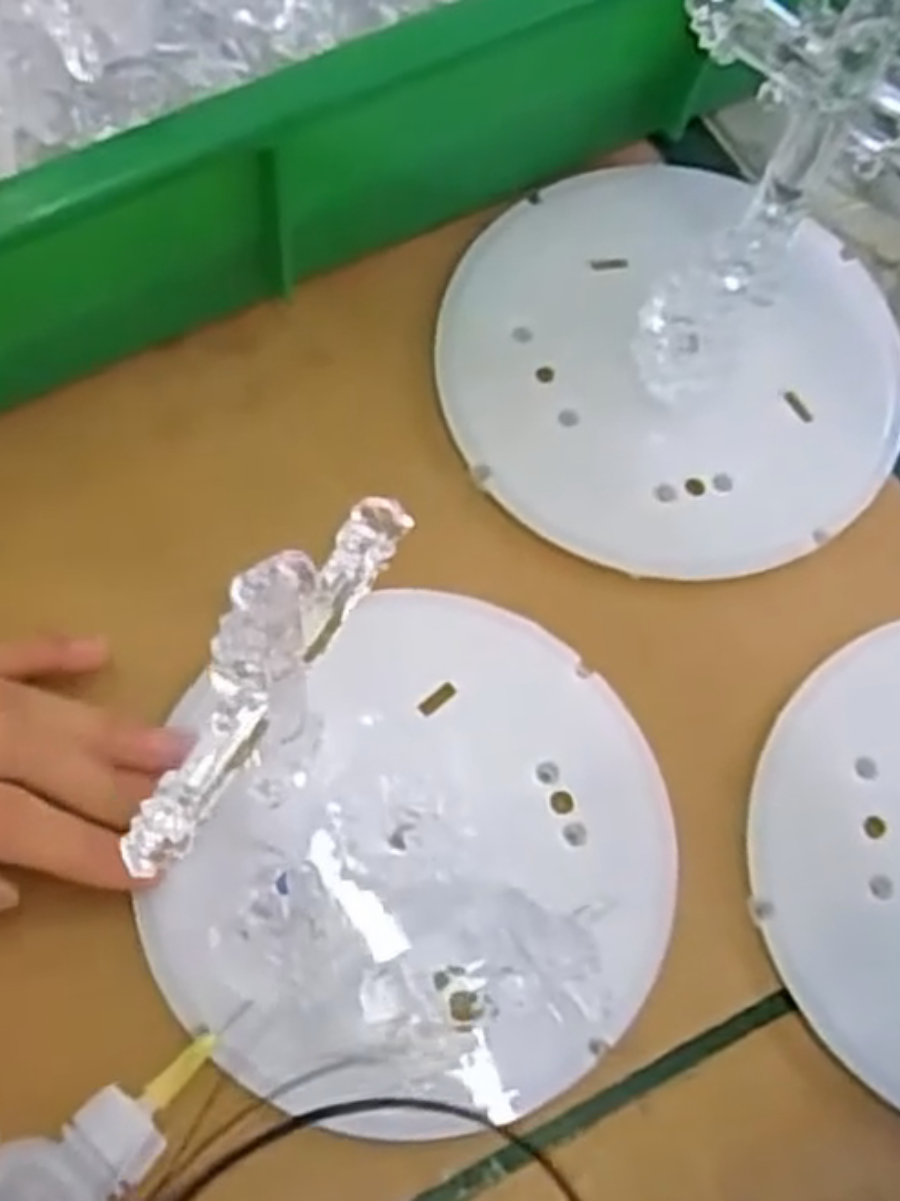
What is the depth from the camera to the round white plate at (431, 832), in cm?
30.5
